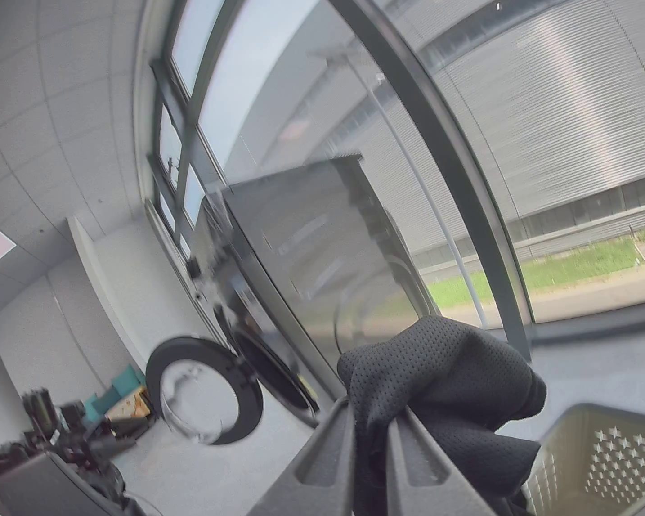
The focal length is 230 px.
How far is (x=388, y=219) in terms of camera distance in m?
0.565

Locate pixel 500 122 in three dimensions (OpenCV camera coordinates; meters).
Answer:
(0.447, -0.372, 0.454)

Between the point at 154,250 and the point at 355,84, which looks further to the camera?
the point at 154,250

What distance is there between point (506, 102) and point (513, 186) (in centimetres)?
23.0

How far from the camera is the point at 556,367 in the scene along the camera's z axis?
0.451m

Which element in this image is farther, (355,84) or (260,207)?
(355,84)

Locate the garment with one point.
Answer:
[445,379]

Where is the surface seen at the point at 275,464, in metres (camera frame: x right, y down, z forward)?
(-0.247, 0.892, 0.810)

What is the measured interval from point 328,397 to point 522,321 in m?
0.612

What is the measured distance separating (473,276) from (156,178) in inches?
141.72

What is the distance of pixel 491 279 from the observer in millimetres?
553

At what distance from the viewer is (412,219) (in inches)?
31.50

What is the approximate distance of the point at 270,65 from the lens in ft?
3.029

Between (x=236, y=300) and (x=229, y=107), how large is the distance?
4.605 feet

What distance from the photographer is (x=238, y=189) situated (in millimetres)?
360

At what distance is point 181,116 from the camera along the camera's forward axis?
1.631 metres

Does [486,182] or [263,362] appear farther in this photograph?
[263,362]

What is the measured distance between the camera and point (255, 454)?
932 millimetres
